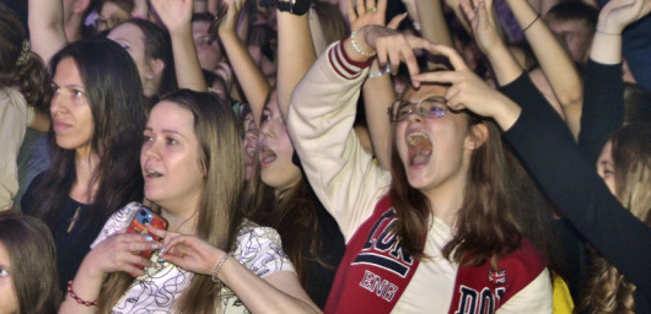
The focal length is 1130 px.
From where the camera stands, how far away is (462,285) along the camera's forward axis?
2731 mm

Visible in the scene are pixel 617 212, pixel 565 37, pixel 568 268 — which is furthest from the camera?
pixel 565 37

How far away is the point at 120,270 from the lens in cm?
269

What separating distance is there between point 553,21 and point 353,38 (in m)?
1.53

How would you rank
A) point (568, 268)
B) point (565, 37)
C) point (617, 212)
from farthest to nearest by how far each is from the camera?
point (565, 37) > point (568, 268) > point (617, 212)

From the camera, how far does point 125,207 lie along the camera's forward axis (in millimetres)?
3097

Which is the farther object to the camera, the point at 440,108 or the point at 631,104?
the point at 631,104

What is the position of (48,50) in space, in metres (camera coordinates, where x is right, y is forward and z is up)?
(-1.03, 4.19, 0.40)

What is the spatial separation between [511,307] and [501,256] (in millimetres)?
122

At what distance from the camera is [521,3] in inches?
130

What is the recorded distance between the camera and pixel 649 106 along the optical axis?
355 cm

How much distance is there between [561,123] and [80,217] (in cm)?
157

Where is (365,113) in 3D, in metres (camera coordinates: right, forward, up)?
(0.12, 3.35, 0.13)

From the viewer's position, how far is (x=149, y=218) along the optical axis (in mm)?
2713

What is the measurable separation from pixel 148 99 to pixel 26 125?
49cm

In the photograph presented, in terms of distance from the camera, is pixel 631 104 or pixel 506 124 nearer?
pixel 506 124

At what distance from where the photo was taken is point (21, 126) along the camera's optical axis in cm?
407

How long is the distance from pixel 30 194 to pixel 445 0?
180 cm

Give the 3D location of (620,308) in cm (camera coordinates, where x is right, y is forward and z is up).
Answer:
(70, 274, -36)

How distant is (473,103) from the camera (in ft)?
8.82

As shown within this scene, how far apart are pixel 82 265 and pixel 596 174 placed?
4.07 feet

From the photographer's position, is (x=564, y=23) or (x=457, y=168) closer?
(x=457, y=168)

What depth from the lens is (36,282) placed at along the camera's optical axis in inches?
131
